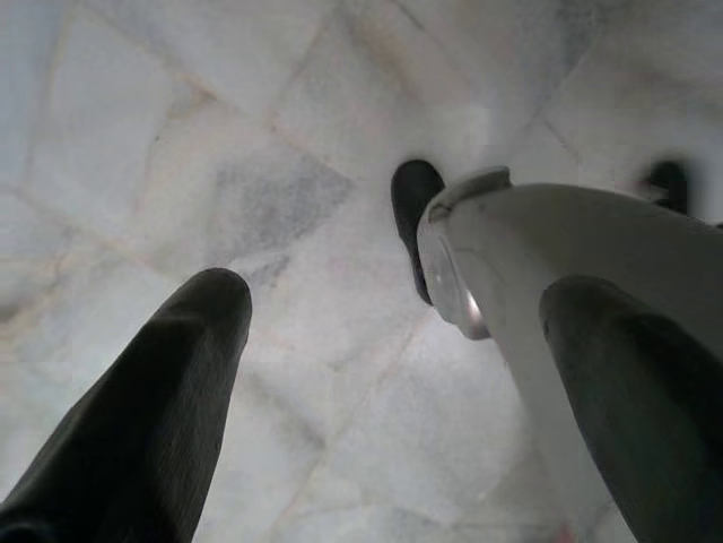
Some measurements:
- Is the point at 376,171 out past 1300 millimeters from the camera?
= nope
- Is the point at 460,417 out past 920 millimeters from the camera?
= nope
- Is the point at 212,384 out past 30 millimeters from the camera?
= yep
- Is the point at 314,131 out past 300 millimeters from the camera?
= yep
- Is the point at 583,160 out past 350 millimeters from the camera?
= yep
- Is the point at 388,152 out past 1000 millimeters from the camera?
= nope
